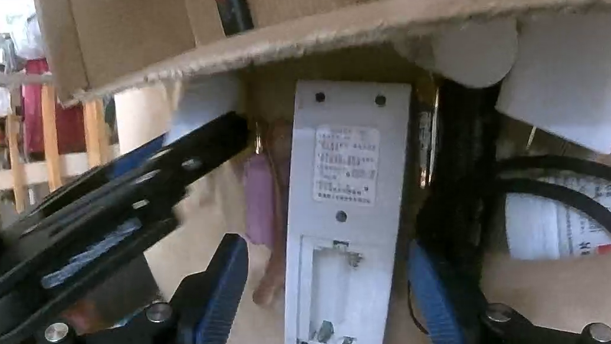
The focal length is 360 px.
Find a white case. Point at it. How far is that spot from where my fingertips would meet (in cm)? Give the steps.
Where the fingertips would meet: at (332, 251), depth ≈ 12.9 cm
White case: at (349, 129), depth ≈ 12.9 cm
Forward = object depth - fingertip depth = 12.9 - 12.9 = 0.0 cm
Right of the fingertips ≈ 0.6 cm
Down from the fingertips ≈ -4.4 cm
Straight-line distance = √(forward² + right² + down²) = √(0.0² + 0.6² + (-4.4)²) = 4.4 cm
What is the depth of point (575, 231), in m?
0.084
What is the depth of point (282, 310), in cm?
18.9
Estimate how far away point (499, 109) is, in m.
0.101
